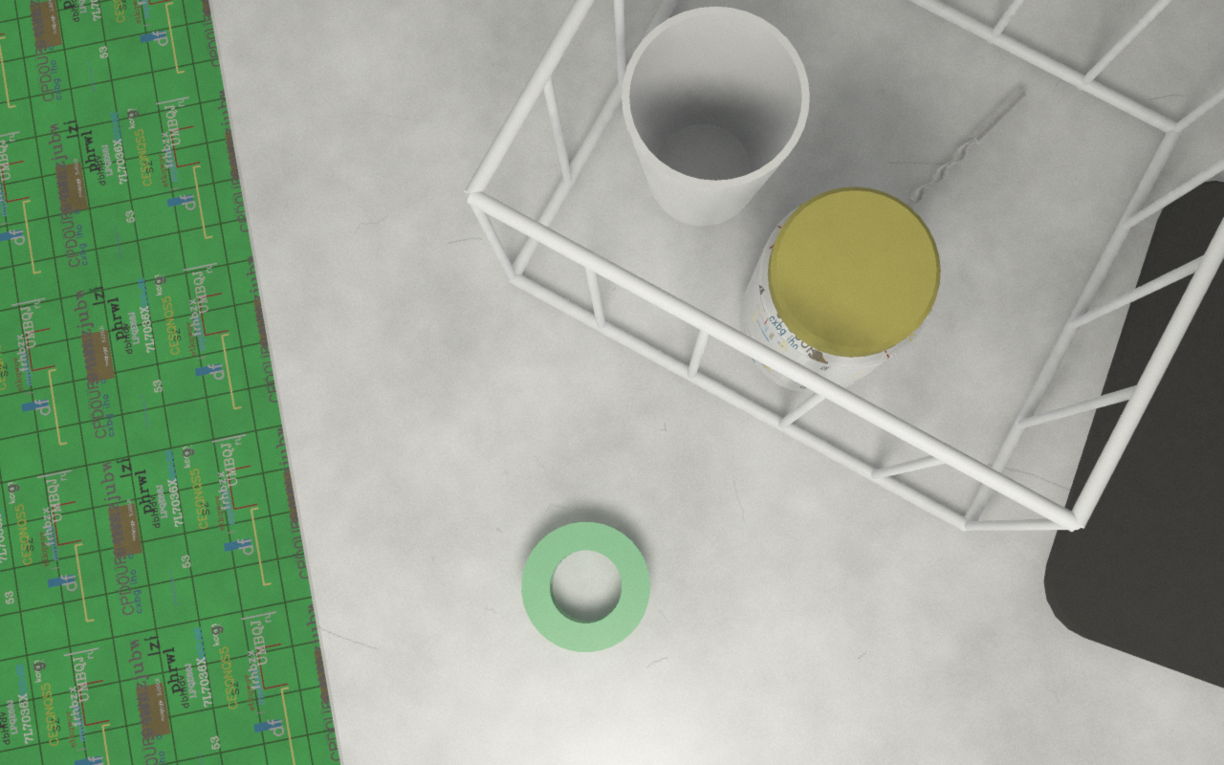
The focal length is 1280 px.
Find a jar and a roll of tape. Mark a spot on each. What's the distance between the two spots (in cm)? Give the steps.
Jar: at (842, 285), depth ≈ 47.4 cm
Roll of tape: at (548, 606), depth ≈ 56.6 cm
Difference across the image ≈ 17.6 cm
Depth difference = 56.6 - 47.4 = 9.2 cm
Distance = √(difference across the image² + depth difference²) = √(17.6² + 9.2²) = 19.9 cm
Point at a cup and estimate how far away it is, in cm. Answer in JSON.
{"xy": [713, 110], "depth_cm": 59.0}
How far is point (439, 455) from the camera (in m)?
0.594
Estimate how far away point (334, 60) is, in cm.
61.7
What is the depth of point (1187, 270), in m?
0.462
